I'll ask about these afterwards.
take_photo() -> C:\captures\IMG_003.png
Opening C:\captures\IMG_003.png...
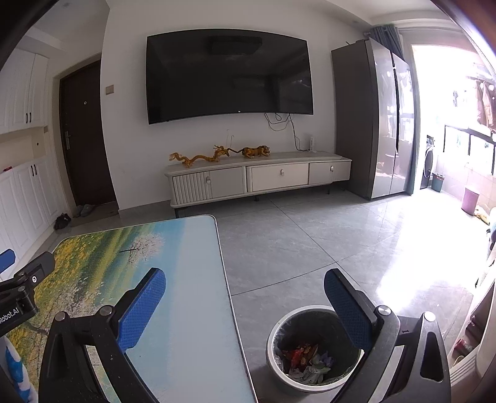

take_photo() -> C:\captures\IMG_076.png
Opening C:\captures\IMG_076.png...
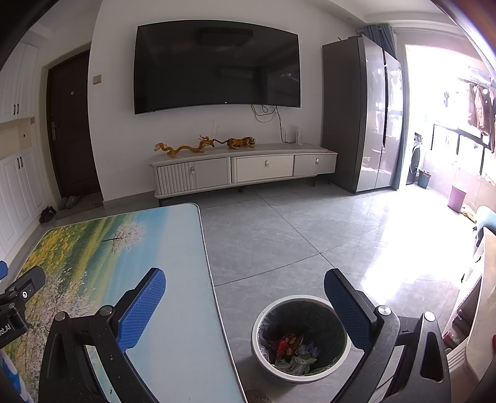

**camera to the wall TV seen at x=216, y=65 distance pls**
4.1 ft

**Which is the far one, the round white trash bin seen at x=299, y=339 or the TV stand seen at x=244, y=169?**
The TV stand

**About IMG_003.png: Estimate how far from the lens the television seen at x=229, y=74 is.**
4.3 ft

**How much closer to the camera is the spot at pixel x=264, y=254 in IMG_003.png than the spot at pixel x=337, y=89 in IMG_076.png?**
1.5 ft

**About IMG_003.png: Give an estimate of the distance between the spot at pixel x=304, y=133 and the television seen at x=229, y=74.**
3.2 ft

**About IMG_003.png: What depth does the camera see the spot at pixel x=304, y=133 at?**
6.0 ft

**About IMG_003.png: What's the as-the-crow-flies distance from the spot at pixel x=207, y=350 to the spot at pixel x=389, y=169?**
7.4 ft

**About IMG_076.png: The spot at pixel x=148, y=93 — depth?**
3.8 ft

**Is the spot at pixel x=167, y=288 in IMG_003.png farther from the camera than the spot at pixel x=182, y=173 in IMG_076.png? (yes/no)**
No

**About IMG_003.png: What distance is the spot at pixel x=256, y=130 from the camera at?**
5.5 ft

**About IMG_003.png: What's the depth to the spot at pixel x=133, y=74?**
3.7 ft

